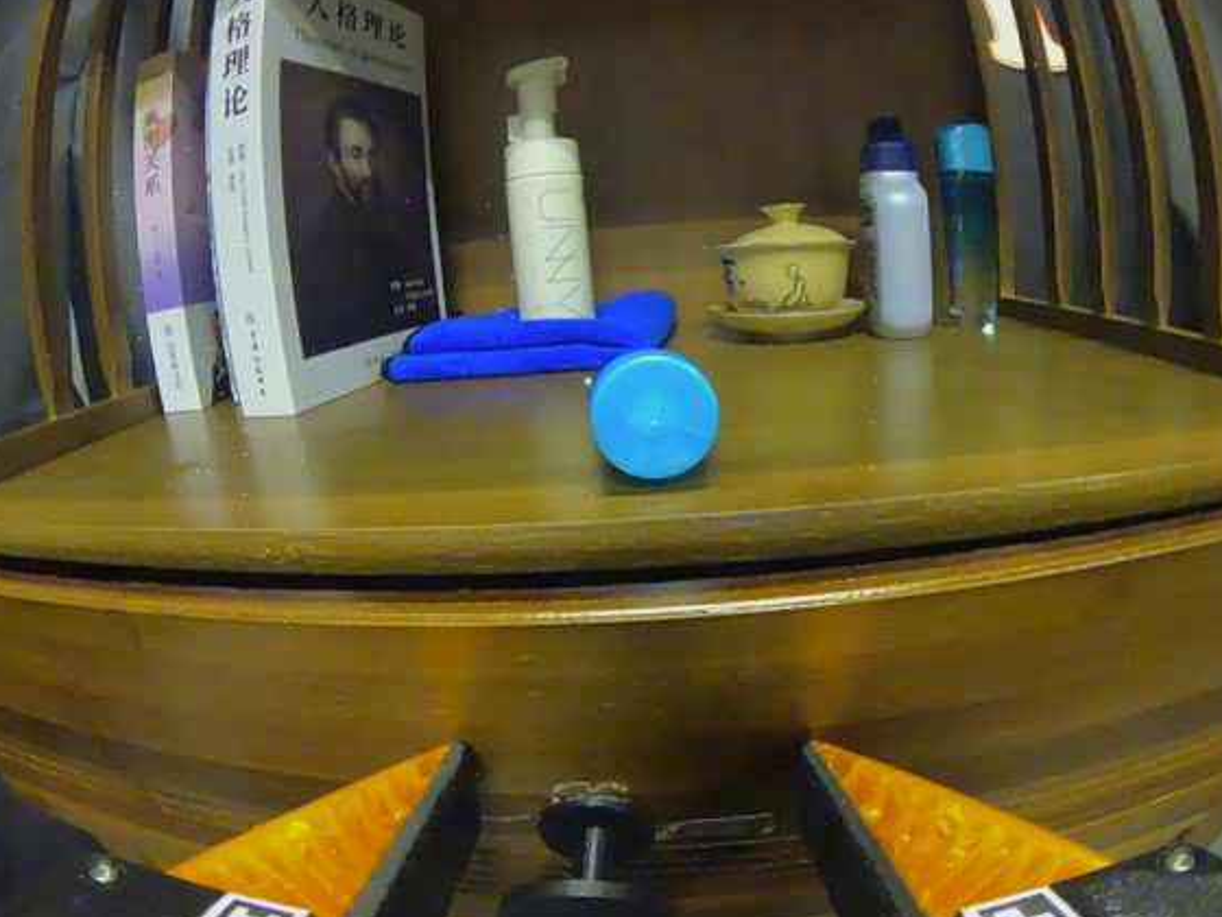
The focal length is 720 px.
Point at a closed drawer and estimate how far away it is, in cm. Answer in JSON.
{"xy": [638, 684], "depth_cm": 13.3}
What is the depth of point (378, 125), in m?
0.344
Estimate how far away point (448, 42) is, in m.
0.425
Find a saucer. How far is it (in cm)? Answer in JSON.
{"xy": [788, 326], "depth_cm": 36.2}
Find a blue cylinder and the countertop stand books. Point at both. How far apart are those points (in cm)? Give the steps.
Blue cylinder: at (653, 415), depth: about 17.0 cm
Countertop stand books: at (308, 186), depth: about 29.3 cm
Gap across the image: about 20.8 cm
Depth gap = 29.3 - 17.0 = 12.3 cm
Distance = sqrt(gap across the image^2 + depth gap^2) = sqrt(20.8^2 + 12.3^2) = 24.2 cm
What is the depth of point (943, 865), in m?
0.085
